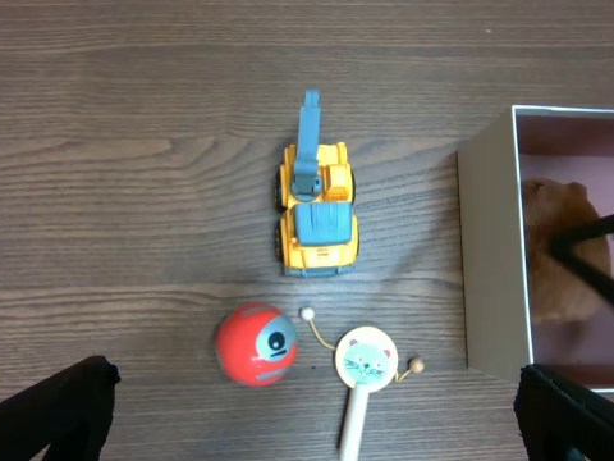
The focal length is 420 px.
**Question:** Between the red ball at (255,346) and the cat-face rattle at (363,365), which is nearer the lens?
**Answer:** The red ball.

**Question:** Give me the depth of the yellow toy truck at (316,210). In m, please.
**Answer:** About 0.284 m.

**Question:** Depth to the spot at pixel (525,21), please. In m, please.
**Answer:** About 0.401 m.

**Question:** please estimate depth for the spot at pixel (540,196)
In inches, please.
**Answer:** About 11.7 in.

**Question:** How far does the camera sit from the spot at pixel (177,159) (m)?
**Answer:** About 0.354 m.

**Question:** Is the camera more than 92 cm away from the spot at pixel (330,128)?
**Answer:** No.

